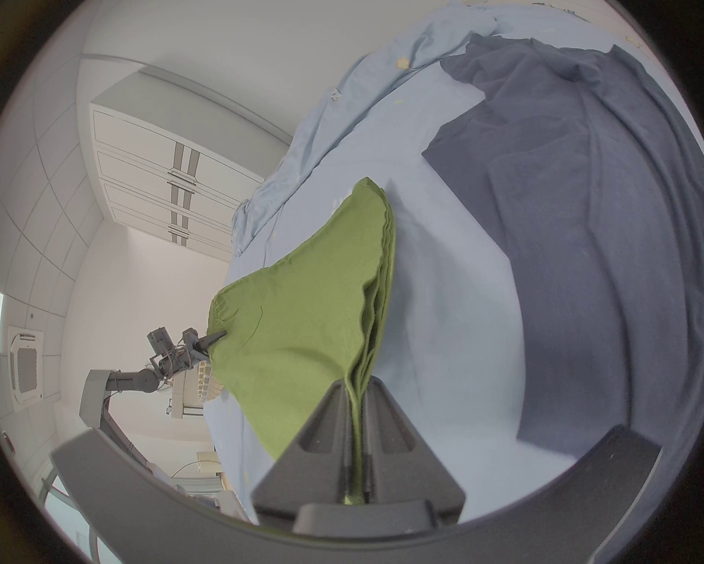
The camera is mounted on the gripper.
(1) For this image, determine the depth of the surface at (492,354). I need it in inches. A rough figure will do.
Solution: 4 inches, roughly.
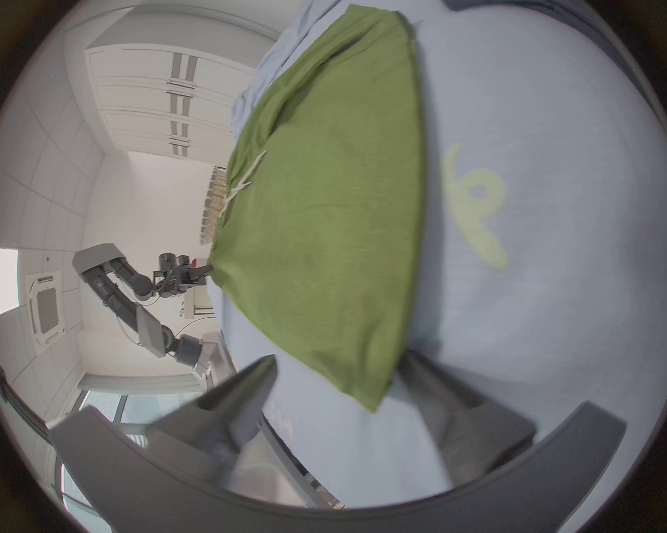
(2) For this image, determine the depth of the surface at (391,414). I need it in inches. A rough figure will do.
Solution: 3 inches, roughly.
